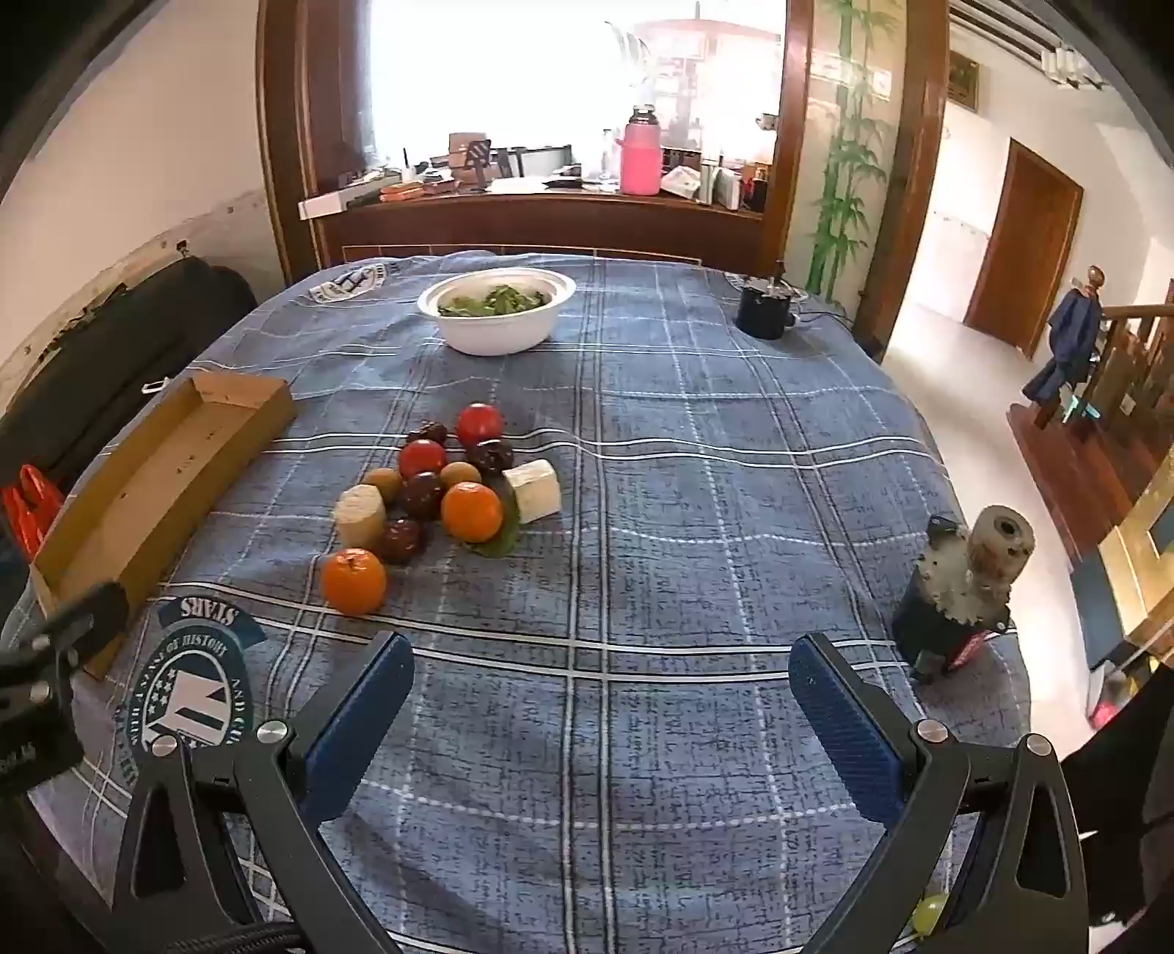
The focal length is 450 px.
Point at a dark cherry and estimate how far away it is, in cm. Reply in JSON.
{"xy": [422, 494], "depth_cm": 25.0}
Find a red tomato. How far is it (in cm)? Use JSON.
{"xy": [478, 422], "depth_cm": 28.9}
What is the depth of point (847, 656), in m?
0.20
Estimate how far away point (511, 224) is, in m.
0.77
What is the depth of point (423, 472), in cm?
25.6
